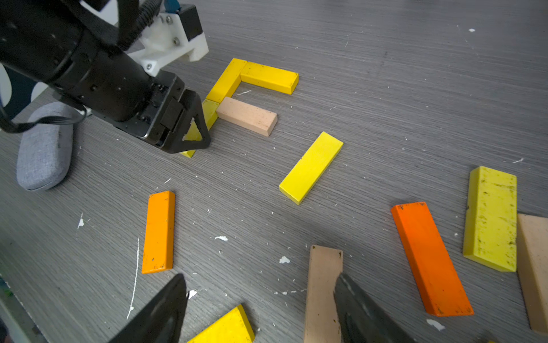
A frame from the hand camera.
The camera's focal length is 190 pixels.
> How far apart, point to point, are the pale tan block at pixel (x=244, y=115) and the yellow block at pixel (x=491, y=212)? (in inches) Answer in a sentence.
The actual distance between the pale tan block at pixel (x=244, y=115) and the yellow block at pixel (x=491, y=212) is close to 11.1 in.
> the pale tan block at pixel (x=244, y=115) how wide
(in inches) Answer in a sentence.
Side to side, the width of the pale tan block at pixel (x=244, y=115) is about 1.3 in.
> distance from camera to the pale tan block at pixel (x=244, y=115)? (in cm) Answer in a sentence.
The pale tan block at pixel (x=244, y=115) lies at roughly 27.6 cm from the camera.
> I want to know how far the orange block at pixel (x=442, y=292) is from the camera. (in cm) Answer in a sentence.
The distance between the lens and the orange block at pixel (x=442, y=292) is 16.0 cm.
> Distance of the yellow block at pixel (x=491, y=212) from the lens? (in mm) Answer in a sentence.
Relative to the camera, the yellow block at pixel (x=491, y=212) sits at a depth of 177 mm.
